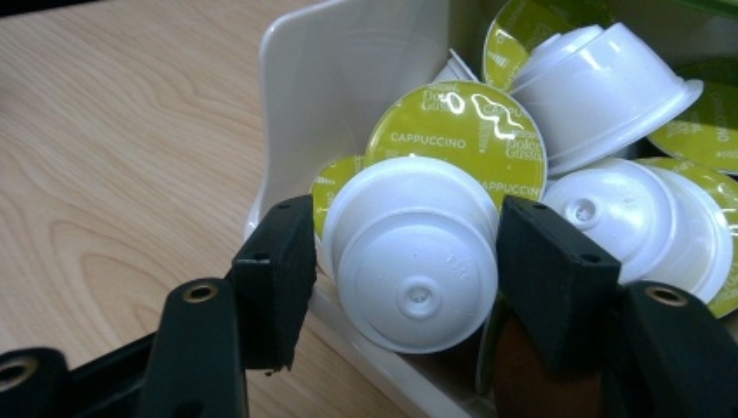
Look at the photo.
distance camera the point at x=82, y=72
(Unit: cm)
I'd estimate 27.2cm.

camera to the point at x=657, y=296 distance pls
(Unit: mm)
64mm.

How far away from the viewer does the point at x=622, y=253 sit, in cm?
Around 9.3cm.

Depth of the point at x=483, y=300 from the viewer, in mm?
Estimated at 83mm.

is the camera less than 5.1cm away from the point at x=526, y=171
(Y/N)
N

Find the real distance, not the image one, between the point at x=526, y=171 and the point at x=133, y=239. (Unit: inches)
It comes to 6.8in.

